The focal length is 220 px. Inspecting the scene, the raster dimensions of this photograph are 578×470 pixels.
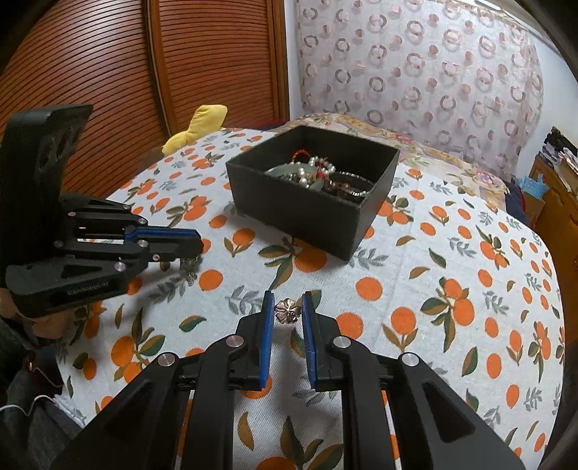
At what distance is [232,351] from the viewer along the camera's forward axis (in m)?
0.073

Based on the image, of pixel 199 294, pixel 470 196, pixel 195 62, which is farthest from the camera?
pixel 195 62

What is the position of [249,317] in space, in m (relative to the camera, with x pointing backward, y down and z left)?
(-0.098, 0.034, 0.017)

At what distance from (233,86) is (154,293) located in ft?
3.517

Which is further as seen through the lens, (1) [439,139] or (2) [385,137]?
(1) [439,139]

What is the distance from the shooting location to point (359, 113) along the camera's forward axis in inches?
68.28

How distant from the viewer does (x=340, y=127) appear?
1134 mm

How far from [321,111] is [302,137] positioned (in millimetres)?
2075

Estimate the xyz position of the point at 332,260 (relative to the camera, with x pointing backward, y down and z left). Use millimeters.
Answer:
(-179, 13, -37)

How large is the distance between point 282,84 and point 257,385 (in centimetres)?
152.8

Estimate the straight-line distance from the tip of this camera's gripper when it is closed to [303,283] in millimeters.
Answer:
38

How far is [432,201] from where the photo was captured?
229 millimetres

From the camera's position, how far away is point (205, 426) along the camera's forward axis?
0.041 metres

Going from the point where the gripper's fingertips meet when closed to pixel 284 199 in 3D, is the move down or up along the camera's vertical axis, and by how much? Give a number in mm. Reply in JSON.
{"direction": "up", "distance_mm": 72}

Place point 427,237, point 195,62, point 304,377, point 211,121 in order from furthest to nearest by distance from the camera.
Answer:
point 195,62 > point 211,121 > point 427,237 > point 304,377

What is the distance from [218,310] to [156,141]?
2.858 feet

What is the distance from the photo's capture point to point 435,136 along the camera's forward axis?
145.7cm

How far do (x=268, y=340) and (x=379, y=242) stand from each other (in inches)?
5.70

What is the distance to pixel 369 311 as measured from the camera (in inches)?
5.73

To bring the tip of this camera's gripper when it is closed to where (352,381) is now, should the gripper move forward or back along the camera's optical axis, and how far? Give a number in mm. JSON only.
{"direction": "back", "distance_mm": 72}

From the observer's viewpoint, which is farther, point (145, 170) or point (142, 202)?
point (145, 170)

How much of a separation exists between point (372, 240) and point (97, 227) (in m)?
0.230

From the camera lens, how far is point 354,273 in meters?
0.169

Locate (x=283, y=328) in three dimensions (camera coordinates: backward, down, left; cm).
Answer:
(-14.3, 5.6, 0.3)

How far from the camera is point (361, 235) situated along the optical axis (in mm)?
177

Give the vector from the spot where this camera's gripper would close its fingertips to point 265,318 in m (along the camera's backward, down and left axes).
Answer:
(0.034, -0.003, 0.011)

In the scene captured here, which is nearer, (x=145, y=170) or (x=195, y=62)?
(x=145, y=170)
